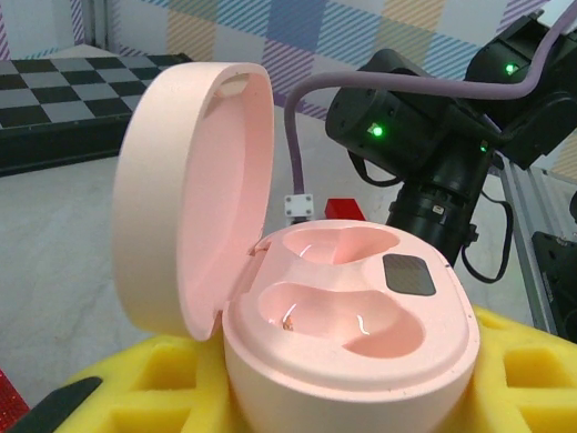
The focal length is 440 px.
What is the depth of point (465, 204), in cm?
30.6
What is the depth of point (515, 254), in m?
0.512
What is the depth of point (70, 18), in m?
0.708
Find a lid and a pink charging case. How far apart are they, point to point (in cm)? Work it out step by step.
Lid: at (178, 230), depth ~ 5.2 cm
Pink charging case: at (347, 321), depth ~ 6.5 cm
Offset in the image plane ~ 2.6 cm
Depth offset = 6.5 - 5.2 = 1.3 cm
Distance = sqrt(offset in the image plane**2 + depth offset**2) = sqrt(2.6**2 + 1.3**2) = 2.9 cm
